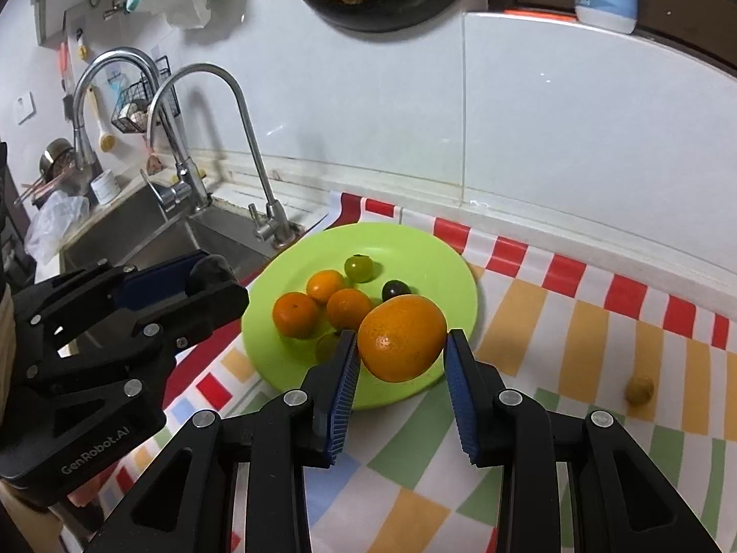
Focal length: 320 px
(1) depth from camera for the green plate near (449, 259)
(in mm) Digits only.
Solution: 305
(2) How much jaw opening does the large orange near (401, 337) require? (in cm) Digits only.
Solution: 3.2
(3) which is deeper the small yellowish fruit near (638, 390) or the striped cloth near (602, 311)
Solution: striped cloth
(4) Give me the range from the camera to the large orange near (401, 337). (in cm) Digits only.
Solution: 10.9
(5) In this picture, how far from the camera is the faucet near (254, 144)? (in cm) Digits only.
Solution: 31.8
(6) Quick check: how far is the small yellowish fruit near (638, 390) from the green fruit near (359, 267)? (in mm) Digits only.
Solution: 273
